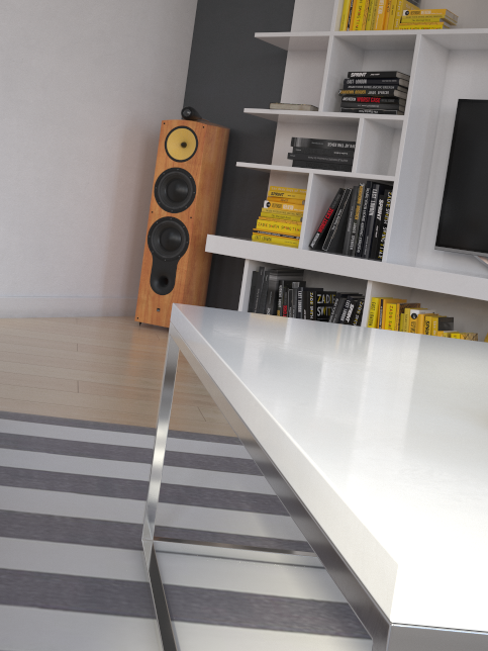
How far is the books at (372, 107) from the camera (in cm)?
389.2
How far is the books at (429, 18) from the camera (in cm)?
376.1
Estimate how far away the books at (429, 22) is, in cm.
375.5
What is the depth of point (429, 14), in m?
3.76
